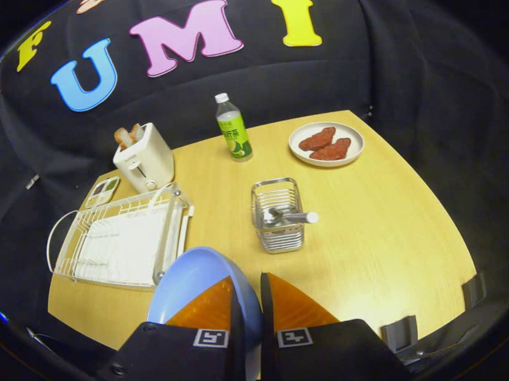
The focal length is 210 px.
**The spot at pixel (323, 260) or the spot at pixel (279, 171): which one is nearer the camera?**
It's the spot at pixel (323, 260).

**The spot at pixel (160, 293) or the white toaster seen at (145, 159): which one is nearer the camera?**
It's the spot at pixel (160, 293).

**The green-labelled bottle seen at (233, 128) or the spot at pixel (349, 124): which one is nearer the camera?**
It's the green-labelled bottle seen at (233, 128).

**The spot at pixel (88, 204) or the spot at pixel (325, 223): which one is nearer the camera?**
It's the spot at pixel (325, 223).

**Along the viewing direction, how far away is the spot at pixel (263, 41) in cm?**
53.1 cm from the camera.

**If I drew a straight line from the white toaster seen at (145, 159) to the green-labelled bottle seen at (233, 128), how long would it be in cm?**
Estimated: 24.6 cm.

